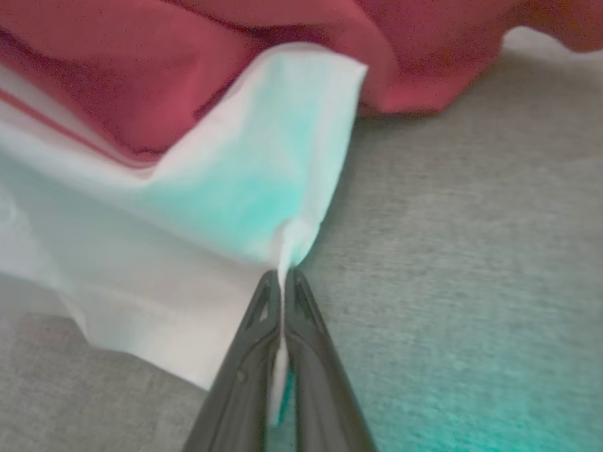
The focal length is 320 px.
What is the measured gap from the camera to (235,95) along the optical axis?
0.091 metres

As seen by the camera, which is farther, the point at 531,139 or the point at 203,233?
the point at 531,139

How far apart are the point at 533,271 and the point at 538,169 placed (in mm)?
41

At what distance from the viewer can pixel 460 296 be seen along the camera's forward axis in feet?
0.291

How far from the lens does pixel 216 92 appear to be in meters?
0.096

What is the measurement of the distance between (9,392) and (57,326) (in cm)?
2.5

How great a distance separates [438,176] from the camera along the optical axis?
0.377ft

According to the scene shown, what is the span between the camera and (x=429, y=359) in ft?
0.263

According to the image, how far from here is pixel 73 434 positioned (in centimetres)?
8.1

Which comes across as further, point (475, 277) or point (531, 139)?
point (531, 139)

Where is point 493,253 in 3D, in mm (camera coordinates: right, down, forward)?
(55, 8, 95)

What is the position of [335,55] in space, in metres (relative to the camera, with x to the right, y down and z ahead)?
(0.010, -0.049, 0.097)

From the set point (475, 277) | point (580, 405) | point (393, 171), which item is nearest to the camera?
point (580, 405)

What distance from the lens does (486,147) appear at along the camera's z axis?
12.0 cm

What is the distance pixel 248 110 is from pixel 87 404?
0.099 meters

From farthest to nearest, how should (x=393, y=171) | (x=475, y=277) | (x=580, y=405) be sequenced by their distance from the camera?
(x=393, y=171), (x=475, y=277), (x=580, y=405)

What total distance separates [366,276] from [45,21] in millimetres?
106

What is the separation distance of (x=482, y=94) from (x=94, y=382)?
0.179 m

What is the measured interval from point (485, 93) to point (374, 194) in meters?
0.072

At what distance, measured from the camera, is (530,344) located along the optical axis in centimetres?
7.9

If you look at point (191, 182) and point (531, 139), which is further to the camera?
point (531, 139)

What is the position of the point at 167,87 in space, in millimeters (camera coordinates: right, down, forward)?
(-39, -41, 94)

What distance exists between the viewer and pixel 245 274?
9.7 centimetres
